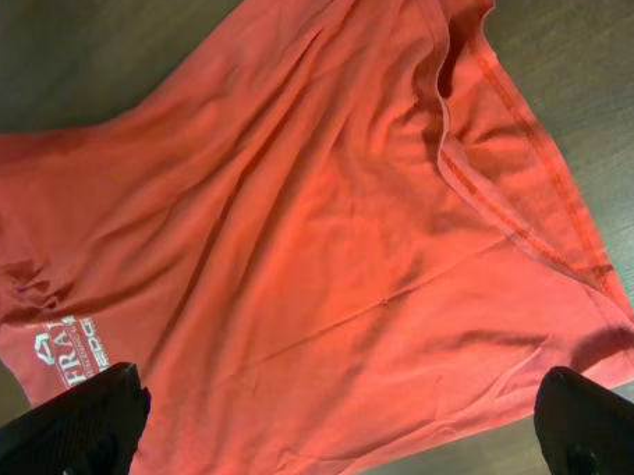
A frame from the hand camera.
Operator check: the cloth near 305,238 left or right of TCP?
left
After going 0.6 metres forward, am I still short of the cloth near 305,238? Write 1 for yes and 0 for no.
0
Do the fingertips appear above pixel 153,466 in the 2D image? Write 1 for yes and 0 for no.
1
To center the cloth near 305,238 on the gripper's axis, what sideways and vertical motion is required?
left by 0.034 metres / down by 0.116 metres
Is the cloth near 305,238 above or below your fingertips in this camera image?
above
